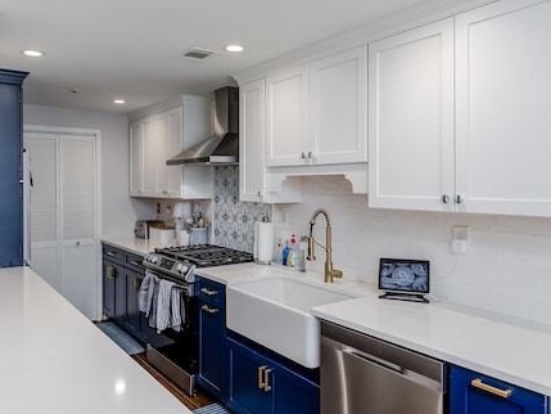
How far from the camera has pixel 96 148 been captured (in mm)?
4974

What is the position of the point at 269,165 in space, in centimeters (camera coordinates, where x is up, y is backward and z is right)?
(29, -314, -5)

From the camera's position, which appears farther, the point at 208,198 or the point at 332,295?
the point at 208,198

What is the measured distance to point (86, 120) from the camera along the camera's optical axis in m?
4.88

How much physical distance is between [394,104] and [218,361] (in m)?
1.94

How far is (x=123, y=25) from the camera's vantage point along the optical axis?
7.59 ft

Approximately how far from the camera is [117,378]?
1452mm

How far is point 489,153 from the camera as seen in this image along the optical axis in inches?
76.9

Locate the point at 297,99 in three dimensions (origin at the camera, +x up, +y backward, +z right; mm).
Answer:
(674, -2882, 132)

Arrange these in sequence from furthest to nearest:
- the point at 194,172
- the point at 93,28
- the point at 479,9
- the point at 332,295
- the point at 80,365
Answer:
the point at 194,172, the point at 332,295, the point at 93,28, the point at 479,9, the point at 80,365

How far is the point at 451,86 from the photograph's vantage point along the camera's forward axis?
6.79ft

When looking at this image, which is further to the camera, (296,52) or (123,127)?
(123,127)

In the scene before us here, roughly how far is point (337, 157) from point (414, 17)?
81cm

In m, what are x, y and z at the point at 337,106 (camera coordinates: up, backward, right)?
(0.57, -2.62, 0.34)

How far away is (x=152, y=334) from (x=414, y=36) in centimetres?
303

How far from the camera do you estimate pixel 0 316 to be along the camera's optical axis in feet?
6.80

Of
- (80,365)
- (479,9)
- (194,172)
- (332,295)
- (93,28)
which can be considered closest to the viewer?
(80,365)

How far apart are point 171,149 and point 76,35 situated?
1.91m

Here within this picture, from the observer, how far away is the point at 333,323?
2186mm

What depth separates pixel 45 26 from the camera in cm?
229

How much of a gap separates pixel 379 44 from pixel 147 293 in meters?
2.53

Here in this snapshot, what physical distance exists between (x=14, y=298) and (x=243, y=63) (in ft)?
6.65

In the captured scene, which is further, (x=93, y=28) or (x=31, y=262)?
(x=31, y=262)
